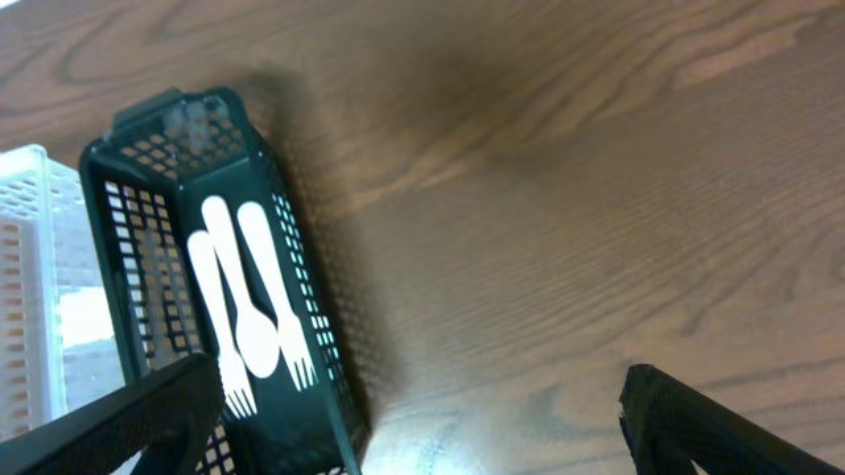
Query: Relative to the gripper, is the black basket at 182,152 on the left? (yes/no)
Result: yes
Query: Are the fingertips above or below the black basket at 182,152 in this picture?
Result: below
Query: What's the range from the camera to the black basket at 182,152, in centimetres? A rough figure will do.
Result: 34
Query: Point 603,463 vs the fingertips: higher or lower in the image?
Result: lower
